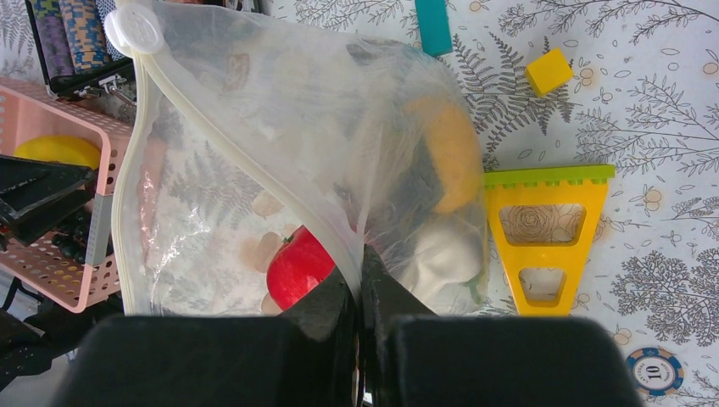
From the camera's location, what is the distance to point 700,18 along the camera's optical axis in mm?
262

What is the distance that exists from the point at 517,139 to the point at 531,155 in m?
0.018

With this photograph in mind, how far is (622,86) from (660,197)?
9.1 centimetres

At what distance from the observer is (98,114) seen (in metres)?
0.438

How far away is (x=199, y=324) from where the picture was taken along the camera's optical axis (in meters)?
0.033

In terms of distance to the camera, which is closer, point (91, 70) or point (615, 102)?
point (615, 102)

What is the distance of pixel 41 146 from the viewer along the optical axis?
0.439m

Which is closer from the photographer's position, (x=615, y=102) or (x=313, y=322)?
(x=313, y=322)

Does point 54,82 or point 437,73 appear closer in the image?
point 437,73

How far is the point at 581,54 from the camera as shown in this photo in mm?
288

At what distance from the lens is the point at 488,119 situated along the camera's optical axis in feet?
1.039

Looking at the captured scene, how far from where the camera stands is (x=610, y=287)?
302 millimetres

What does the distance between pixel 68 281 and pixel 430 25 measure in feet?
1.612

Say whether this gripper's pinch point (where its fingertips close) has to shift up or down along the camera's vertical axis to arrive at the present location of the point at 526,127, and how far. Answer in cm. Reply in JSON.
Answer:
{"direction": "up", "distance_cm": 8.6}

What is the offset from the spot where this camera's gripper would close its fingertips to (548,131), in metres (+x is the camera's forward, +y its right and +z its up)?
(0.154, 0.155, 0.082)

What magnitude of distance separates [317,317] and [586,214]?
0.287 meters

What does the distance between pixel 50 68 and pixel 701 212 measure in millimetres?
657

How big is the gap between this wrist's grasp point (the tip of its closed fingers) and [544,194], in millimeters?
212

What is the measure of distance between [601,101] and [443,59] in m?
0.131

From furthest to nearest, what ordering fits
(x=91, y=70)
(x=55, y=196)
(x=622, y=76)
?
1. (x=91, y=70)
2. (x=55, y=196)
3. (x=622, y=76)

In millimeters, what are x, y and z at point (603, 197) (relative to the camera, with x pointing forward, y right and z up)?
(284, 188, 8)

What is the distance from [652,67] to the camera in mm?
275

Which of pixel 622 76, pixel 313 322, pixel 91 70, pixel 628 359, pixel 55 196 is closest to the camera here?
pixel 313 322

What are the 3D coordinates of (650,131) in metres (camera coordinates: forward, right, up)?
(0.280, 0.222, 0.059)

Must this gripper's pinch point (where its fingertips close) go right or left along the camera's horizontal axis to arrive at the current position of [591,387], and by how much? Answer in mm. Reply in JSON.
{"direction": "right", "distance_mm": 19}

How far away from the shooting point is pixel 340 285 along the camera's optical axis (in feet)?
0.328

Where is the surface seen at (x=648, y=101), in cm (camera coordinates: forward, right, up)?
(27.8, 21.9, 8.2)
